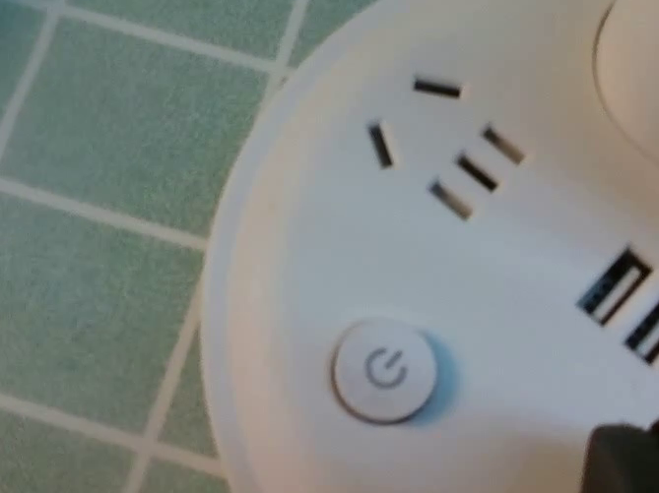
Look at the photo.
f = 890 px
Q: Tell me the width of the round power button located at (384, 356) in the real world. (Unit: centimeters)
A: 1.5 centimeters.
